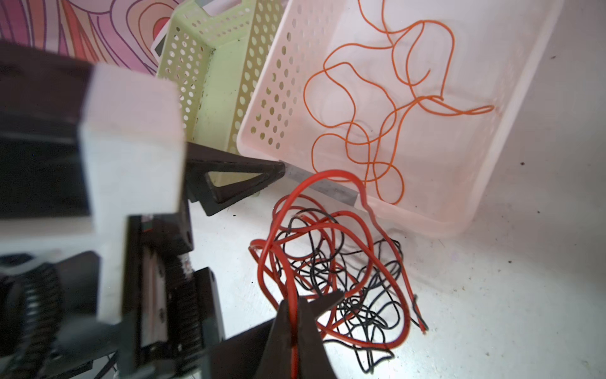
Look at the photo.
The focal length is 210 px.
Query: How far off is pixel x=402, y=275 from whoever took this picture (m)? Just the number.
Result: 0.203
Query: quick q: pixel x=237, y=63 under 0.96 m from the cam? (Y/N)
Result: Y
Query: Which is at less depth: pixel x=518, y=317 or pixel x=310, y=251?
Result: pixel x=518, y=317
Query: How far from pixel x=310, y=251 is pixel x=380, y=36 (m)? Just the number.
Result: 0.253
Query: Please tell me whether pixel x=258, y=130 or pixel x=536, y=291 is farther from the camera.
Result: pixel x=258, y=130
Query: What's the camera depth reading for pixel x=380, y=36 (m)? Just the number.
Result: 0.251
